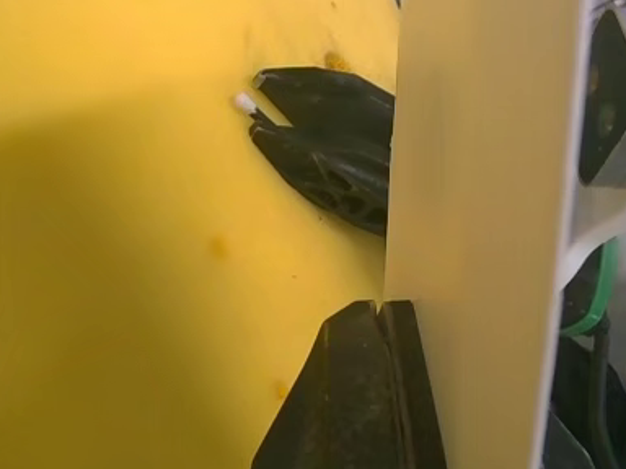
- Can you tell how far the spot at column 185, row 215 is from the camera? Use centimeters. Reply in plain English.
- Relative to the camera, the spot at column 185, row 215 sits at a depth of 15.0 cm.
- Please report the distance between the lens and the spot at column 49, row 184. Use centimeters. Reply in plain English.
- From the lens, the spot at column 49, row 184 is about 12.1 cm away.
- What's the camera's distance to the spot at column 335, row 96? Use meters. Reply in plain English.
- Seen from the camera, the spot at column 335, row 96 lies at a depth of 0.208 m.
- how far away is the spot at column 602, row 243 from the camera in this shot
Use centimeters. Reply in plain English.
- Along the camera's viewing axis, the spot at column 602, row 243 is 21.9 cm out.
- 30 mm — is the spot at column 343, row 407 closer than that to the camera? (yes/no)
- no
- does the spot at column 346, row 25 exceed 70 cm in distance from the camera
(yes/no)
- no
